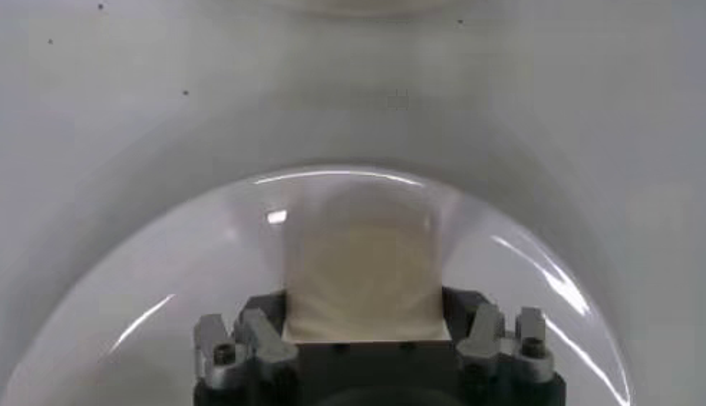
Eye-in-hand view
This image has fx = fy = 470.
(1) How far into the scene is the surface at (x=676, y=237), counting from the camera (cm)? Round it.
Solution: Close to 28 cm.
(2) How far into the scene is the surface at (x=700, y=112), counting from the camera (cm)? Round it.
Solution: Close to 28 cm.
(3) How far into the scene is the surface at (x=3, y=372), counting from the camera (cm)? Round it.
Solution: Close to 23 cm.
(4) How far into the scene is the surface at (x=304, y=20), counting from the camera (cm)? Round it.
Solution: Close to 25 cm.
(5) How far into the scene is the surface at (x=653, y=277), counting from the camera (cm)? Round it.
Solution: Close to 28 cm.
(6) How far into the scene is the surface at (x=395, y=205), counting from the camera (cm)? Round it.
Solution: Close to 25 cm.
